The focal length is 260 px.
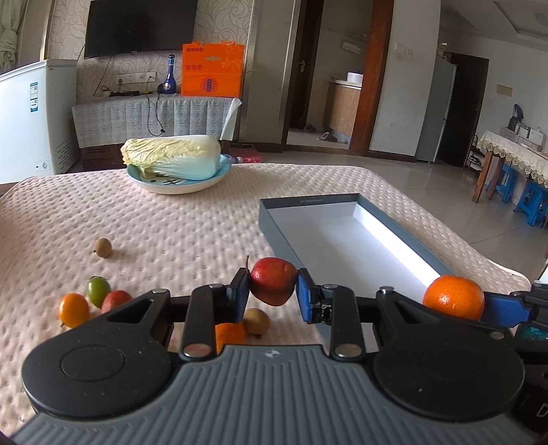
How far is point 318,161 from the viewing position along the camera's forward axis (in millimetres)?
2307

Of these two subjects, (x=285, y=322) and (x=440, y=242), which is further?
(x=440, y=242)

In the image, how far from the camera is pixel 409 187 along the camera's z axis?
6.949ft

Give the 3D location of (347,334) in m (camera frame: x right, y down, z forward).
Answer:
(0.021, 0.035, 0.066)

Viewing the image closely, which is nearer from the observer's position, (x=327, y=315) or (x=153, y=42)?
(x=327, y=315)

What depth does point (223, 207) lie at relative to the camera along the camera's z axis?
15.76 inches

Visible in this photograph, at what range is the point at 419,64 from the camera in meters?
2.203

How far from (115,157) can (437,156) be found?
421.1 cm

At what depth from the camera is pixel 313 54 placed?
118.13 inches

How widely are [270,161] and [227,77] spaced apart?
807 millimetres

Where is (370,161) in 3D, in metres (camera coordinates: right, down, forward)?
(1.054, -0.580, 2.600)

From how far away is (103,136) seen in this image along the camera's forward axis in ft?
4.743

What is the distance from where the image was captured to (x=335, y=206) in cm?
39.7

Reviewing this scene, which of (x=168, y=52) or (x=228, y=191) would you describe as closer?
(x=228, y=191)

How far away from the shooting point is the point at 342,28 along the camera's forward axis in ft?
9.344

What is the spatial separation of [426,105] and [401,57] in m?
0.739

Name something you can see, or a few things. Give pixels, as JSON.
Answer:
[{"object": "table", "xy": [308, 192]}]

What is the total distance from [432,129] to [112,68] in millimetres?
3638
